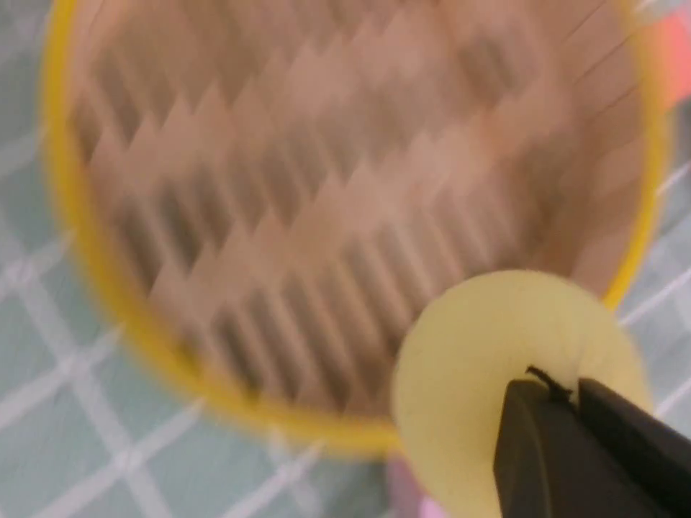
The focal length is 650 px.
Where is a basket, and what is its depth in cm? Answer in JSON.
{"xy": [322, 155], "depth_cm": 25.9}
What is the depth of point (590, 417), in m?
0.101
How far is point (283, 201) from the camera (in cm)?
25.3
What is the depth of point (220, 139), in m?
0.250
